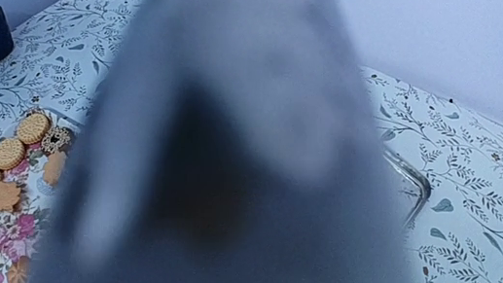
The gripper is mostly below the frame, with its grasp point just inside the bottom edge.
Is the gripper going to be short of the flowered tray at (5, 237) even after moving 250 mm in the direction it points?
No.
By how much, and which way, is the flowered tray at (5, 237) off to the side of the gripper? A rough figure will do. Tell me briefly.
Maybe 251 mm to the left.
